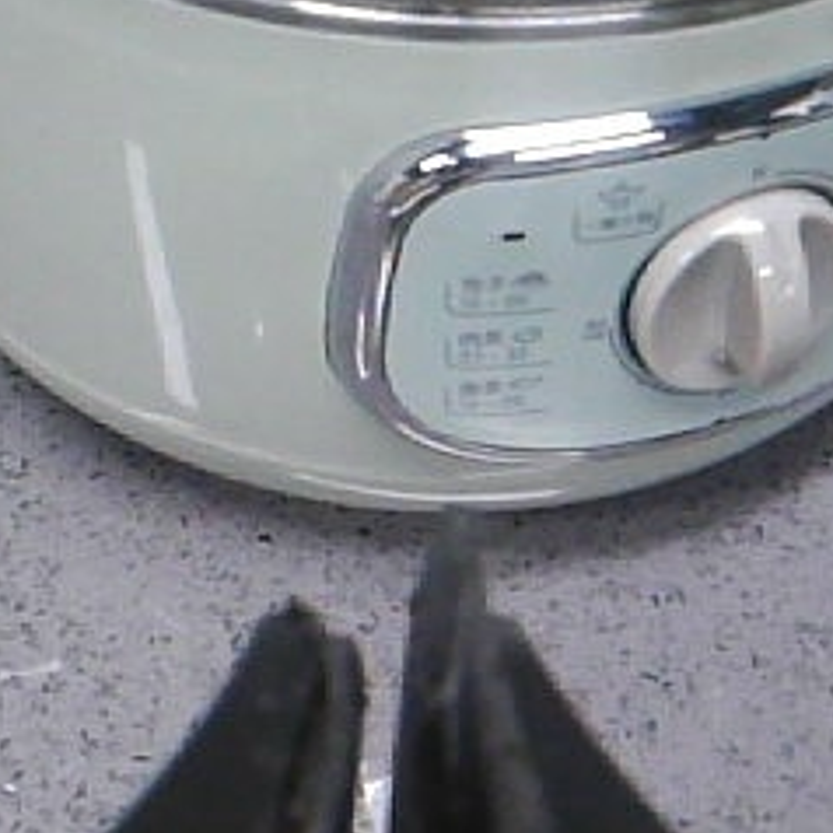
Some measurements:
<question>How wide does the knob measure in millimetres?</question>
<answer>38</answer>
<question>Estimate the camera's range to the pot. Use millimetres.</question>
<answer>256</answer>
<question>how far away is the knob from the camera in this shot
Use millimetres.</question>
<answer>265</answer>
